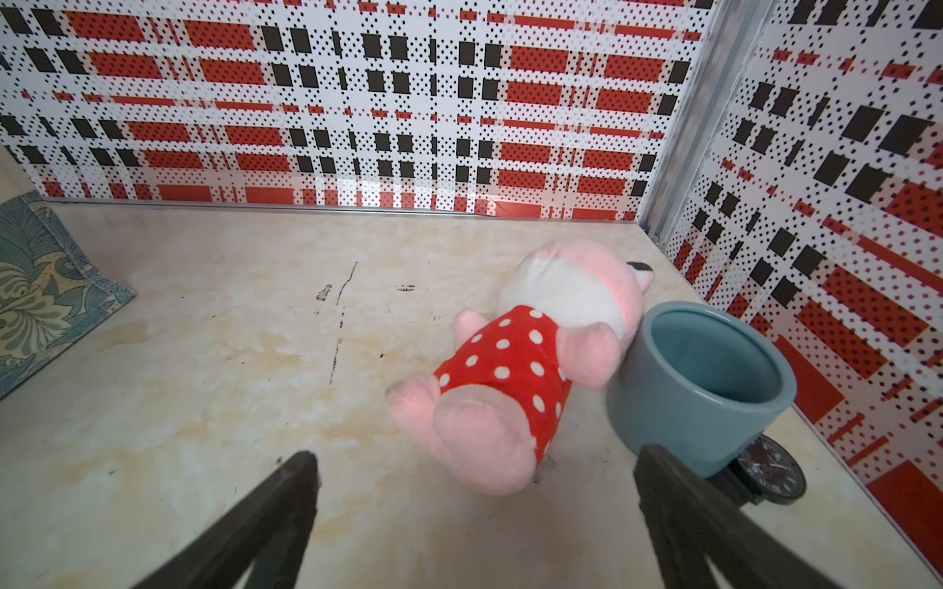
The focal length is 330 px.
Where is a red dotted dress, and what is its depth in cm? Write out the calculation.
Pixel: (506, 359)
Edges: (471, 337), (563, 406)
Size in pixels = √((563 − 471)² + (406 − 337)²) = 115 px
Real size ≈ 6.5 cm
Distance = focal length × real size ÷ size in pixels = 330 × 6.5 ÷ 115 = 18.7 cm
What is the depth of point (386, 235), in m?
0.442
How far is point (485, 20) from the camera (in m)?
0.365
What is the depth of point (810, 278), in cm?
28.5
